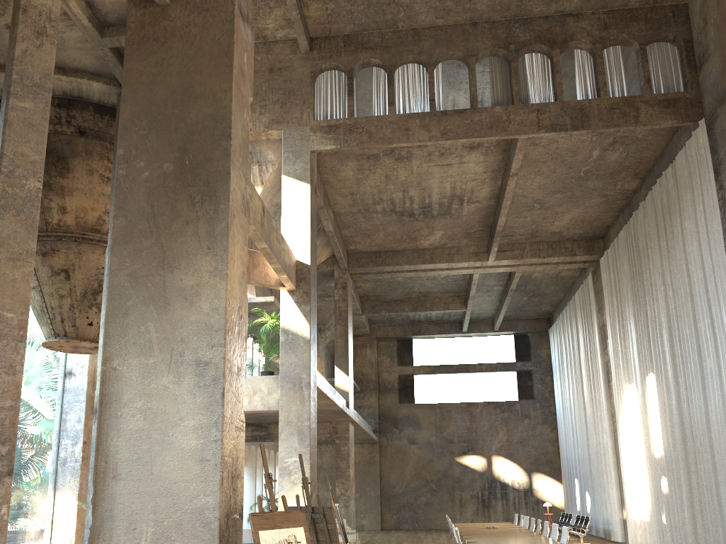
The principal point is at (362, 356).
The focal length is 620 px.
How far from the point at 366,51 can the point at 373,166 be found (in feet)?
8.35

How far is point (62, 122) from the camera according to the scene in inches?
295

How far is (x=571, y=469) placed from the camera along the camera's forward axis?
2461cm

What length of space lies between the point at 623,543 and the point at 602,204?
397 inches

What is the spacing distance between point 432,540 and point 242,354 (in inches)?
684

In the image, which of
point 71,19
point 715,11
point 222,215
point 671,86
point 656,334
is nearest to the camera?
point 222,215

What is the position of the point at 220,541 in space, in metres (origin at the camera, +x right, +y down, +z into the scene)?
(-1.13, 1.47, 4.93)

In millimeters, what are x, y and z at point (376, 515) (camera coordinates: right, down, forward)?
(579, 7030, 27501)

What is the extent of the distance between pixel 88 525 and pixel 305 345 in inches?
258

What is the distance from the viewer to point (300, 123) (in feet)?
43.9

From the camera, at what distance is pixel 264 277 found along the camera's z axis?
480 inches

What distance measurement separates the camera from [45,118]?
17.2 ft

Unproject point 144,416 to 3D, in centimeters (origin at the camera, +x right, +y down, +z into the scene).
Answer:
(-182, 50, 519)

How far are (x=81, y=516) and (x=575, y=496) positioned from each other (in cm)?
1823

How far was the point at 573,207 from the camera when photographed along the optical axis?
17.4 meters

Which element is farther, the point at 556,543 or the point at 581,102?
the point at 581,102

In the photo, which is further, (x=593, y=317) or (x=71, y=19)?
(x=593, y=317)

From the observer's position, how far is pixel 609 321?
18748 mm

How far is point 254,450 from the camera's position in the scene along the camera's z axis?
77.1 feet

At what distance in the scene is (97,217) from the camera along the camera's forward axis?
7.87 m

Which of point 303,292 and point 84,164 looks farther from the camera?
point 303,292

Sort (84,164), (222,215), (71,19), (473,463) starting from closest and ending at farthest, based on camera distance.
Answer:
1. (222,215)
2. (71,19)
3. (84,164)
4. (473,463)

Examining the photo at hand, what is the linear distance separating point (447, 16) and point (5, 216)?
1136 cm
